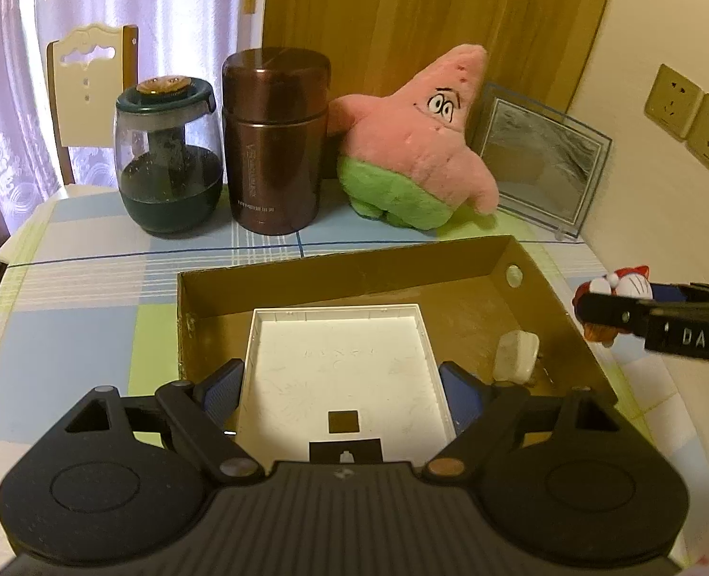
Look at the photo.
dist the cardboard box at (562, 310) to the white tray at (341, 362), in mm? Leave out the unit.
253
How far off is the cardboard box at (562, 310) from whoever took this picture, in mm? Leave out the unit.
301
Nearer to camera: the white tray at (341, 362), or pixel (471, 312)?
white tray at (341, 362)
